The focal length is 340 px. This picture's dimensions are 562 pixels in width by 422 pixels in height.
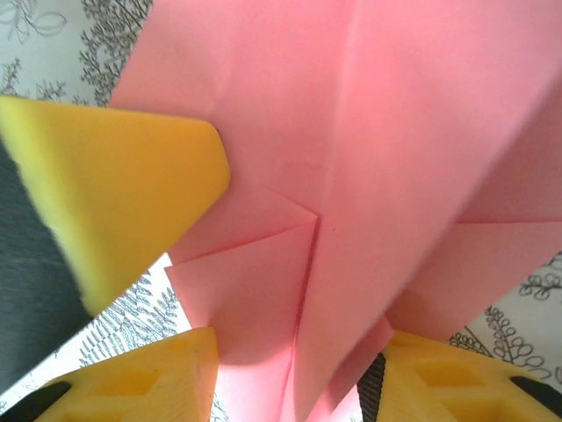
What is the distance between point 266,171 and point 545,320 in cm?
7.0

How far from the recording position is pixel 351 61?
3.00 inches

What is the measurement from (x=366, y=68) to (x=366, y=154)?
0.74 inches

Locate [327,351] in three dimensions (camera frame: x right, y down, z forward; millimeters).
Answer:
(11, 34, 84)

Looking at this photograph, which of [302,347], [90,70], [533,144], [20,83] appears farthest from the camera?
[20,83]

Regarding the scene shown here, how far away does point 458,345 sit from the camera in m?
0.083

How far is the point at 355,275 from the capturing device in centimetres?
7.8

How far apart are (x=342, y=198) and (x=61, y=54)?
128 millimetres

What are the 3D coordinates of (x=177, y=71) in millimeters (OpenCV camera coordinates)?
(-25, -32, 79)

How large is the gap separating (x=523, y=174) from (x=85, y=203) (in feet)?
0.274

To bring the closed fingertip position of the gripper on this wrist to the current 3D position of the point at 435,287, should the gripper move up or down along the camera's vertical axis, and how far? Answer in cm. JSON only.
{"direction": "up", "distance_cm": 1.7}

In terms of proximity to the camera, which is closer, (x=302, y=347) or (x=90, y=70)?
(x=302, y=347)

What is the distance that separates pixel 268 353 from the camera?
0.095 meters

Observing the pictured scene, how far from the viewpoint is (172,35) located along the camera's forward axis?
0.078 meters

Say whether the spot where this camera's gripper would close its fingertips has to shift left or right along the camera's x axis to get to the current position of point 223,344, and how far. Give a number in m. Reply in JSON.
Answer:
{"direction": "left", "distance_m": 0.018}

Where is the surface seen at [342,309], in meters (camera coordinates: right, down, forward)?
(0.014, 0.023, 0.080)

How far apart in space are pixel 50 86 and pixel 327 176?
0.129 metres

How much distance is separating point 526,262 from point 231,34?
0.082 m

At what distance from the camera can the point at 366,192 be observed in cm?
7.8

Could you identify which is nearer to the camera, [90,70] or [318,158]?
[318,158]

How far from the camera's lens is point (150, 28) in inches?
3.05

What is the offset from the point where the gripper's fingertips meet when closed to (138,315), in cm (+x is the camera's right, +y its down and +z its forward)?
(-6.0, 0.7, 4.4)

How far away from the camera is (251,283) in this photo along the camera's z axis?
8.8 centimetres

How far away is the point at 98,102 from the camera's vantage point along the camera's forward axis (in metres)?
0.128

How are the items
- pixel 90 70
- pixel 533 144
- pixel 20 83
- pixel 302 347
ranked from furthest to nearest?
pixel 20 83
pixel 90 70
pixel 302 347
pixel 533 144

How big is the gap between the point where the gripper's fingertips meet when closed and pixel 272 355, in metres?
0.007

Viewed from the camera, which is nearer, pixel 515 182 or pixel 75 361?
pixel 515 182
